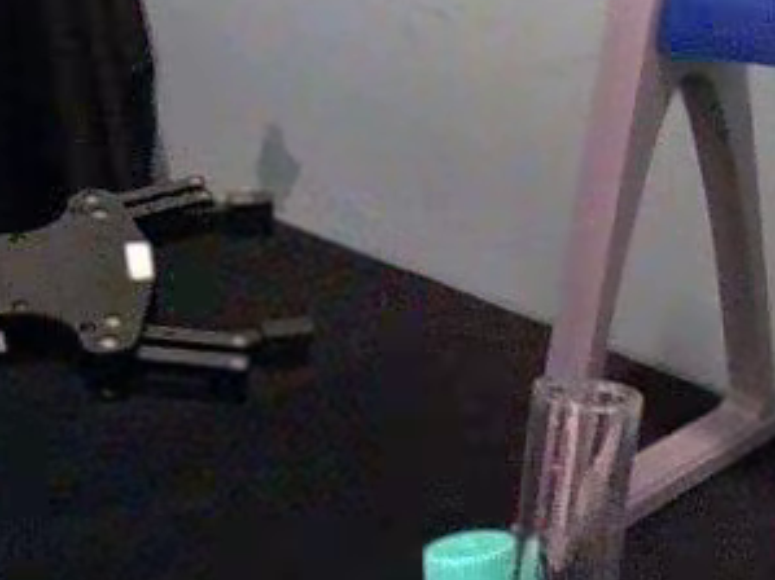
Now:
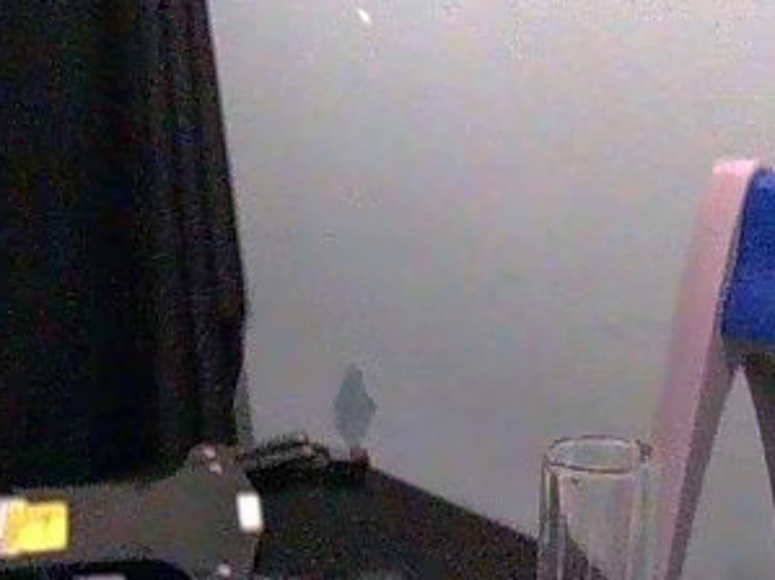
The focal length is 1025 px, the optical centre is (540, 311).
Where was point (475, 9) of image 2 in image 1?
out of view
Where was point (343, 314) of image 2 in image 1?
[255, 60]
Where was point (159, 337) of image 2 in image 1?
[58, 93]
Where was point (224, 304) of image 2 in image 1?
[126, 53]
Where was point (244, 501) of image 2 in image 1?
[134, 249]
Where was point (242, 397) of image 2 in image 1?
[159, 156]
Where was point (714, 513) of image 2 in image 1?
[651, 256]
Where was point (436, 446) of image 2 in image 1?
[363, 199]
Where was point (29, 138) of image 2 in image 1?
out of view
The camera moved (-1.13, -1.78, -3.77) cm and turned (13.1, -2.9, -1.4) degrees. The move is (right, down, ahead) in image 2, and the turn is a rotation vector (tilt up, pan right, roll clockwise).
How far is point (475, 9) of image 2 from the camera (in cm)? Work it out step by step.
In image 1: out of view, so can't triangulate
Estimated depth ≈ 69.8 cm
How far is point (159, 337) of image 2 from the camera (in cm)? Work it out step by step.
In image 1: (58, 93)
Lens distortion: small
Without the rotation = (58, 93) rotated by (-13.1, 2.9, 1.4) degrees = (132, 322)
Parallax in x = 132 - 159 = -27 px
Pixels from centre = 132 - 540 = -408 px
Depth = (focal length · move right - pixels from centre · move ahead) / parallax = (1025 · (-1.13) - (-408) · (-3.77)) / (-27) = (-1158.25 - 1538.16) / (-27) = -2696.41 / (-27) = 99.9 cm
